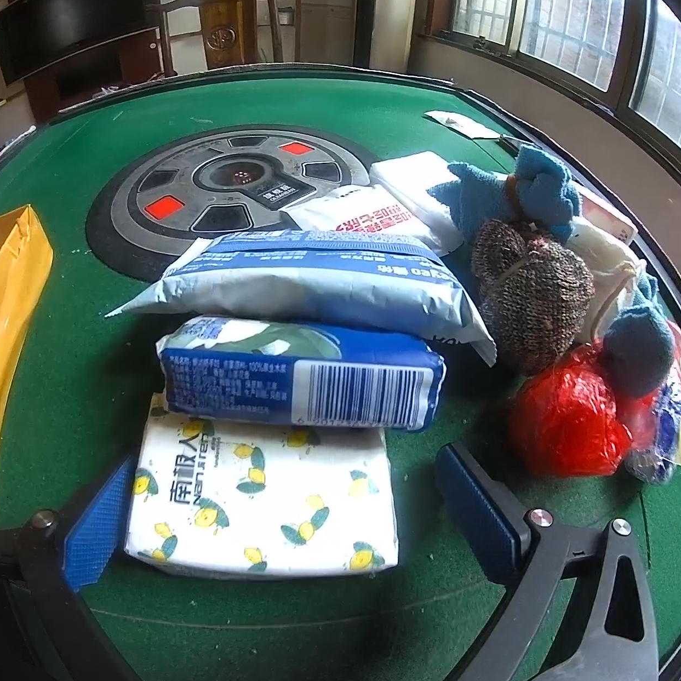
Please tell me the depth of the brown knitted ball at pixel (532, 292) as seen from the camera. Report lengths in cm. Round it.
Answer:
roughly 10 cm
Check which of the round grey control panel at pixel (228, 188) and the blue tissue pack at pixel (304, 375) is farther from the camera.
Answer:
the round grey control panel
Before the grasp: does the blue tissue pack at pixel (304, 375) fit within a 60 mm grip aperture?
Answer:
yes
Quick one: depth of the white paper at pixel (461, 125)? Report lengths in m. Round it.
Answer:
roughly 0.31 m
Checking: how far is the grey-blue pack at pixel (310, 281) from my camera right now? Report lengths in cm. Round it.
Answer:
roughly 10 cm
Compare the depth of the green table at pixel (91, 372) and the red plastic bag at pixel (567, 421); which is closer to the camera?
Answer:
the red plastic bag
